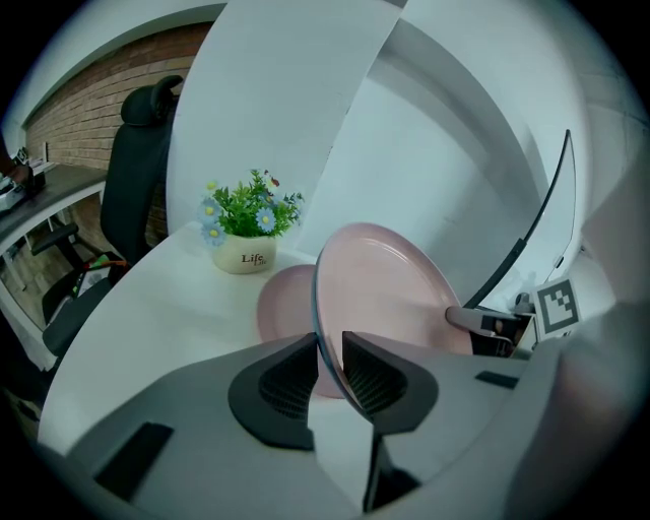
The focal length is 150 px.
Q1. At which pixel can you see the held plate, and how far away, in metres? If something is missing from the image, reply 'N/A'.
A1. 391,296, 0.181 m

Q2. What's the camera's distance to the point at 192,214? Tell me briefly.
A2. Estimated at 0.323 m.

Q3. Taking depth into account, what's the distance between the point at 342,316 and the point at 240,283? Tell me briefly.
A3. roughly 0.204 m

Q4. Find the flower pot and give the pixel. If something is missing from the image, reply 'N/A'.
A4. 244,243

